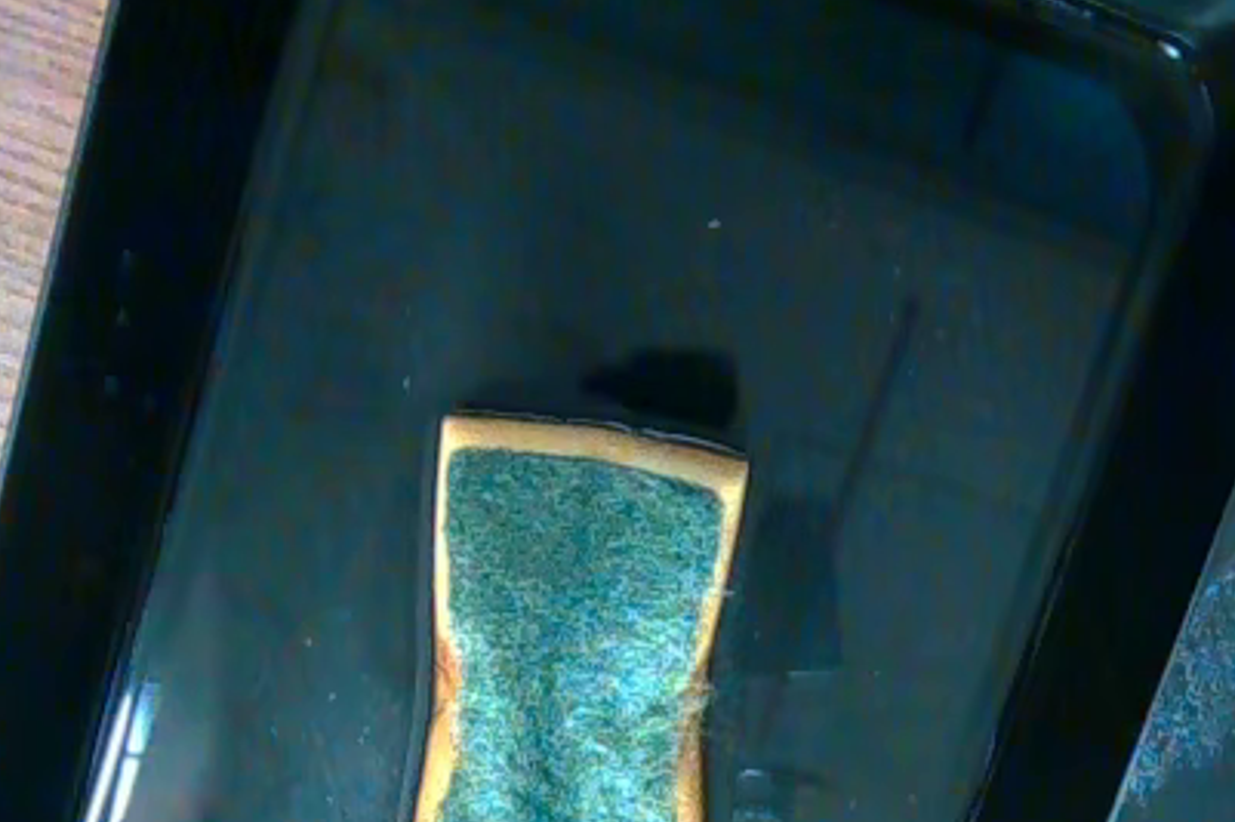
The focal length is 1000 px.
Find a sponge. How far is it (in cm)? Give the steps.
Position in the image: (577, 675)
Edge pixels: (432, 670), (708, 694)
Size in the image = sqrt((708 - 432)^2 + (694 - 670)^2) = 277 px
True size ≈ 4.9 cm
Distance from the camera = focal length * true size / size in the image = 1000 * 4.9 / 277 = 17.7 cm
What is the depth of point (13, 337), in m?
0.184
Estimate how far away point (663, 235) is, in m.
0.191
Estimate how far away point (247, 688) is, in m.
0.195
